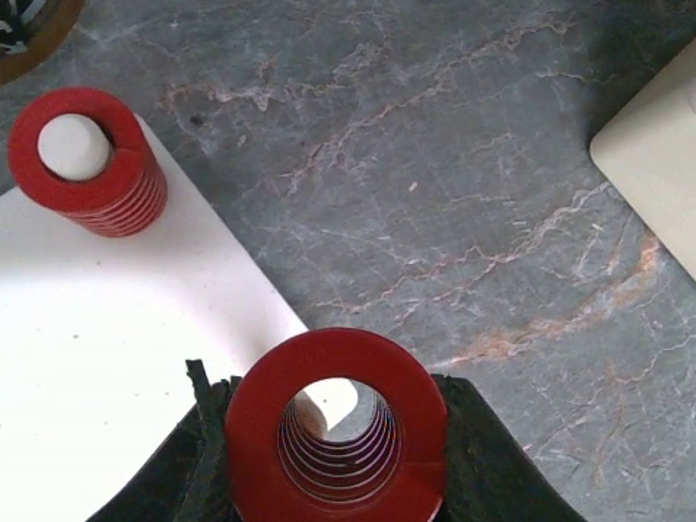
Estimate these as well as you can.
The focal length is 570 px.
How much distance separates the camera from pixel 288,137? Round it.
roughly 0.21 m

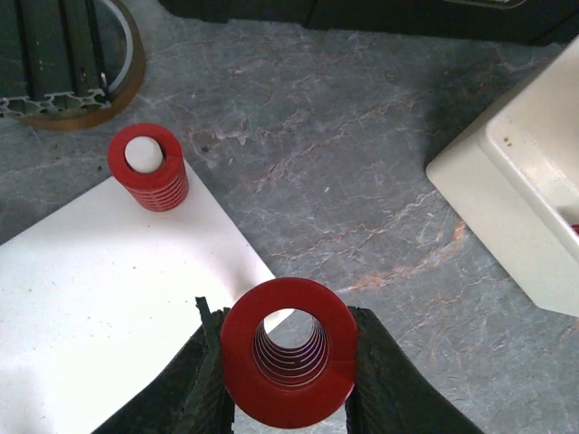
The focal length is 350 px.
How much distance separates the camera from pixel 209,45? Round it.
roughly 0.23 m

